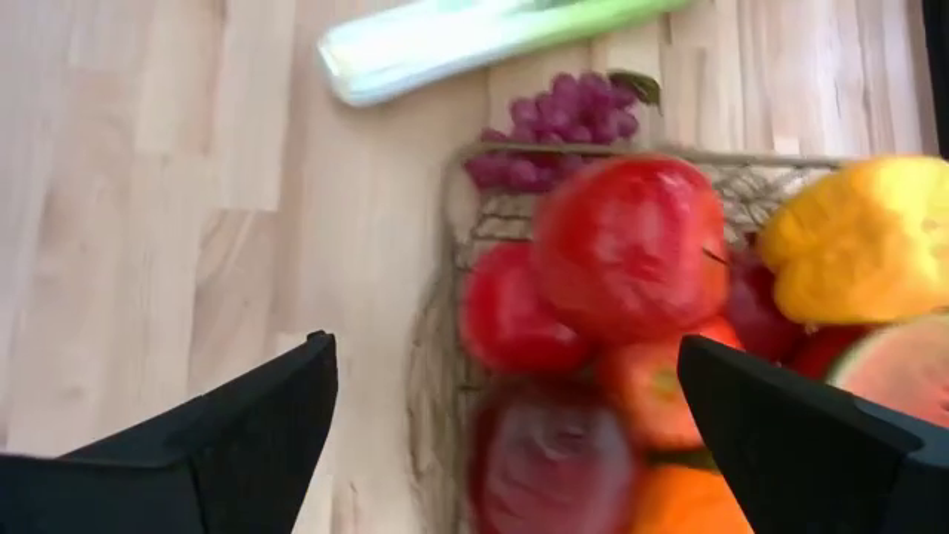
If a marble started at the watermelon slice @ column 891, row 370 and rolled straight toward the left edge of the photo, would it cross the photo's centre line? yes
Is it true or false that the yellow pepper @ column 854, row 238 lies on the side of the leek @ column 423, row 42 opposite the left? true
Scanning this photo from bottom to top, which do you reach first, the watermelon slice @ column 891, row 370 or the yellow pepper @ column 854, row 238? the watermelon slice
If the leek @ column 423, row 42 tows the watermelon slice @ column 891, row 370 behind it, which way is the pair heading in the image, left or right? left
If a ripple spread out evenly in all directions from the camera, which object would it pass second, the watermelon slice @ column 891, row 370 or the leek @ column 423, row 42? the leek
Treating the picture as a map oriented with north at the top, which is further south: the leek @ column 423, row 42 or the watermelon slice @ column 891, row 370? the watermelon slice
